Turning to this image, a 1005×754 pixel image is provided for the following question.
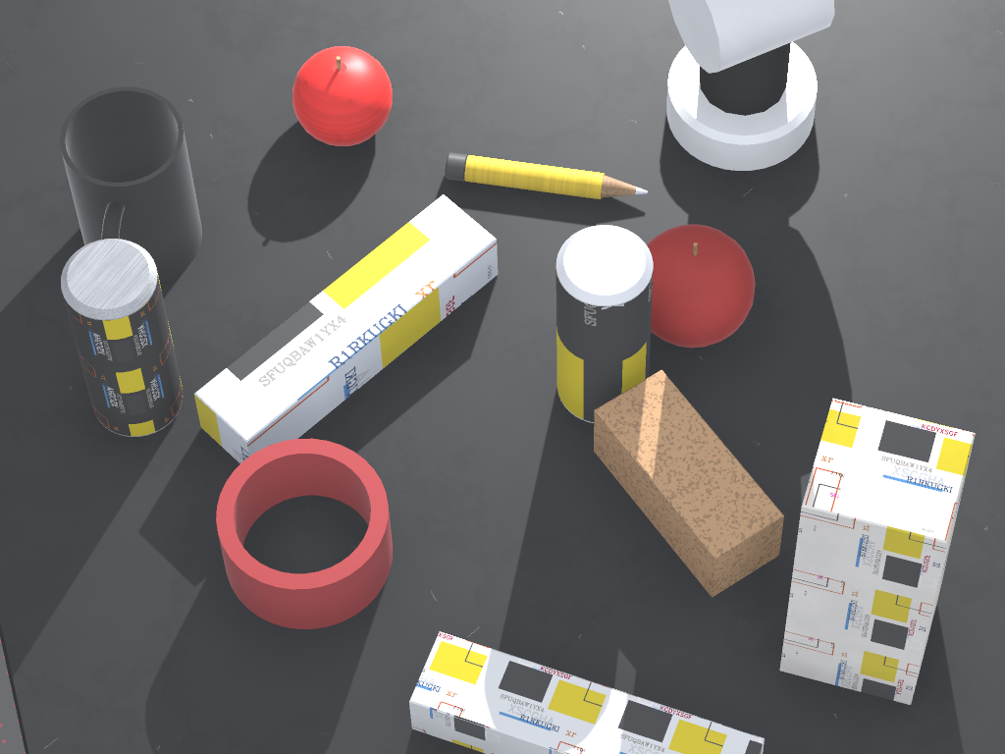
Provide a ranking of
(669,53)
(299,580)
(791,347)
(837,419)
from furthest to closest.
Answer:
1. (669,53)
2. (791,347)
3. (299,580)
4. (837,419)

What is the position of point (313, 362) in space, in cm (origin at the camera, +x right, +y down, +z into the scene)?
(-10.8, -0.8, 171.7)

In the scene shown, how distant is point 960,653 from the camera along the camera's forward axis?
165.5 centimetres

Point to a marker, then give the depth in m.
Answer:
[536, 177], 1.811 m

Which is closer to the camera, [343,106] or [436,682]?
[436,682]

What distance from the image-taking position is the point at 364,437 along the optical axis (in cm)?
173.5

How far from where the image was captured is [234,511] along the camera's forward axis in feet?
5.438

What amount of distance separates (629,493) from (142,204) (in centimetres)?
32.5

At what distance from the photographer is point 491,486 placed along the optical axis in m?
1.717

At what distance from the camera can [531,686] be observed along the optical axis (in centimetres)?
161.1

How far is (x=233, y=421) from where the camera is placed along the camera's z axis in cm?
169.7

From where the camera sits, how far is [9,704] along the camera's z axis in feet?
8.743

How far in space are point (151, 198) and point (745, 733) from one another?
460 millimetres

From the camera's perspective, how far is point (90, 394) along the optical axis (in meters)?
1.718

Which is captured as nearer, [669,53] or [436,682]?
[436,682]

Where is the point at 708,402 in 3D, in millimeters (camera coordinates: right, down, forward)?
(120, 15, 1743)

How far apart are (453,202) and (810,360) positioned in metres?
0.239

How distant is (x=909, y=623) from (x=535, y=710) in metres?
0.205
